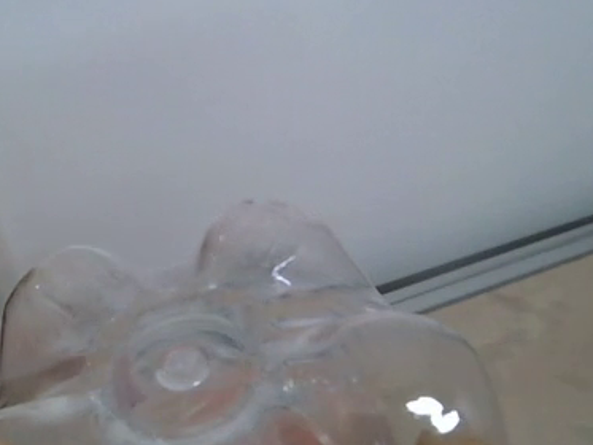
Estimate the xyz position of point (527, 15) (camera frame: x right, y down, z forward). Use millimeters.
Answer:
(231, -210, 669)

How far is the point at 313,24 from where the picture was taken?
564 millimetres

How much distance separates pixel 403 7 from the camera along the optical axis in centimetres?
59.6

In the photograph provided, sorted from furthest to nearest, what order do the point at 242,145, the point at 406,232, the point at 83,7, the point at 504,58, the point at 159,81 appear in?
the point at 406,232
the point at 504,58
the point at 242,145
the point at 159,81
the point at 83,7

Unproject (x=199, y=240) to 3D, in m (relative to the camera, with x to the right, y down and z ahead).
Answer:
(-0.105, 0.020, 0.663)

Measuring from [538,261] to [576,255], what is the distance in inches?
2.00

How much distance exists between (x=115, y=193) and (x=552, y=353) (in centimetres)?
49.8

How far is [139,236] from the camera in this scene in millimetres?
623

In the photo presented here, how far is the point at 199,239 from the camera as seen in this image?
2.168 ft

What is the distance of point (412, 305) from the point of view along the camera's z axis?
763mm

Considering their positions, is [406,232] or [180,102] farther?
[406,232]

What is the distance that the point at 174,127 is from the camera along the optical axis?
1.851ft

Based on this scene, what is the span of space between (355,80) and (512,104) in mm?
219

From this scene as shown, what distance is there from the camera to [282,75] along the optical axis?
0.58 meters

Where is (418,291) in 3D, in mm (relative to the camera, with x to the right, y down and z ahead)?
(146, 85, 783)

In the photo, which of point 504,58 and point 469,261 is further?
point 469,261

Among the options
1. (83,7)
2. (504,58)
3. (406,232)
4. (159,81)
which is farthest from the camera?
(406,232)

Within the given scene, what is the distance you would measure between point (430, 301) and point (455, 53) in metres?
0.29

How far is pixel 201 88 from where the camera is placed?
552 mm

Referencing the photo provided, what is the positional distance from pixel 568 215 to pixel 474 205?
19.0 cm

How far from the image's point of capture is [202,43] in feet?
1.73

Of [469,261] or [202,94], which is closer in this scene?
[202,94]

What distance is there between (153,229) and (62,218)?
0.311ft
